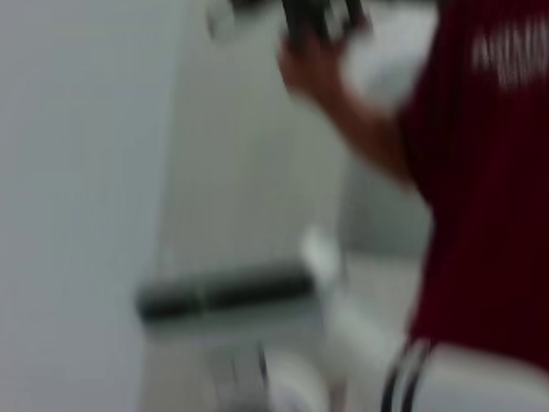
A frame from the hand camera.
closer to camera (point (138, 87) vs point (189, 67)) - point (138, 87)
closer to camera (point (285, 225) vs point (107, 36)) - point (107, 36)
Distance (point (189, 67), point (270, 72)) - 0.5 ft
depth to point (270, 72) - 6.4 ft
